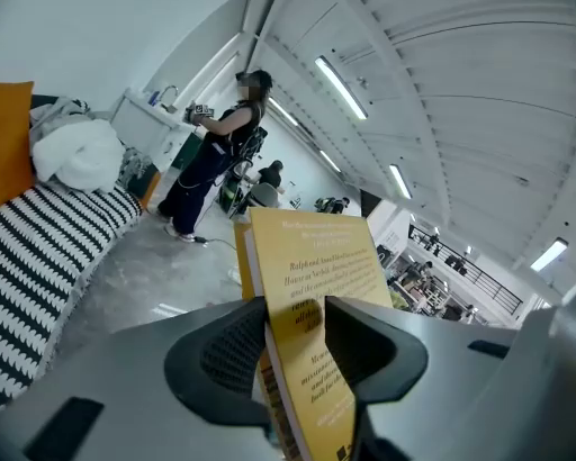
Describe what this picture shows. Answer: A black two-fingered gripper holds a yellow book in a large white-ceilinged room, with a person standing in the background near a black-and-white patterned cover.
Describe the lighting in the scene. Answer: The room is brightly lit by long tube-style lights overhead.
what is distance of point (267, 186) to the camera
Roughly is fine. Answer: Roughly 2.2 meters.
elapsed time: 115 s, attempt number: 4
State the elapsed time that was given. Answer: The elapsed time is 115 s.
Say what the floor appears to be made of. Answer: The floor looks like smooth grey concrete.
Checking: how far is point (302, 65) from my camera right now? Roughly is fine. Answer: Roughly 2.5 meters.
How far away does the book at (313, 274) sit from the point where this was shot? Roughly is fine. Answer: Roughly 0.1 meters.
